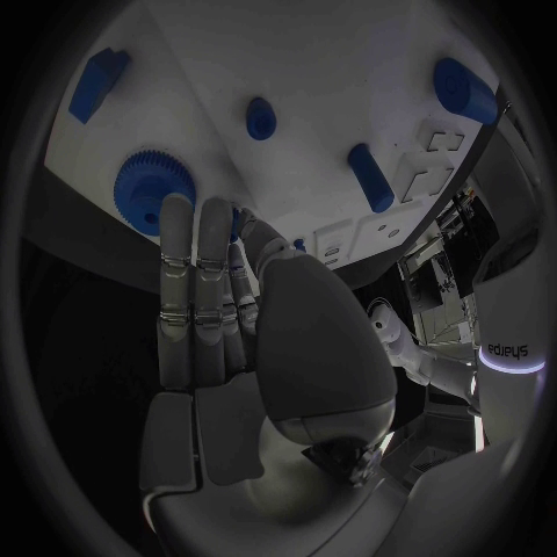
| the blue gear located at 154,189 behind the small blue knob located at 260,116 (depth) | 24 millimetres |
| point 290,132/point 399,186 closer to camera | point 290,132 |
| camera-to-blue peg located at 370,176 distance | 78 millimetres |
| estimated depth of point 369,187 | 79 millimetres |
